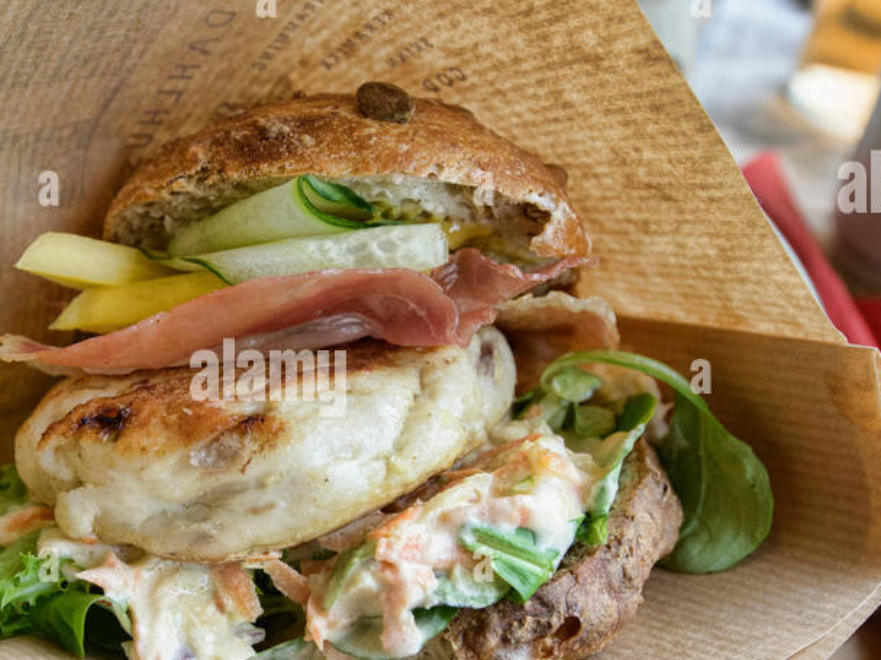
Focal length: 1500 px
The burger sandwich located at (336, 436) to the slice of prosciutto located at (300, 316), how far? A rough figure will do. 30 mm
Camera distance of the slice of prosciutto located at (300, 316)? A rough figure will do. 303 mm
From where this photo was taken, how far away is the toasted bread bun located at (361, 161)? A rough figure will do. 303 mm
